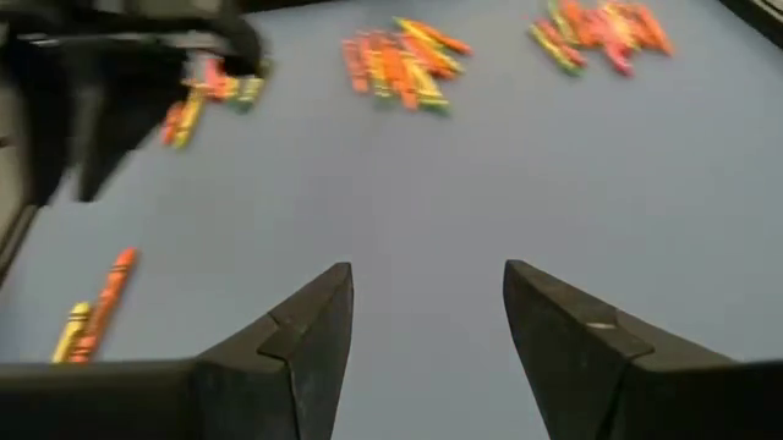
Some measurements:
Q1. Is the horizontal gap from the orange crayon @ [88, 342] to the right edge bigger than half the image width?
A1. yes

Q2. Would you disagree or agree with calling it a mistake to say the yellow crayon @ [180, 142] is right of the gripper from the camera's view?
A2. agree

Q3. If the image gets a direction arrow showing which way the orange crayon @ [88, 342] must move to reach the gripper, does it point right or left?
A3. right

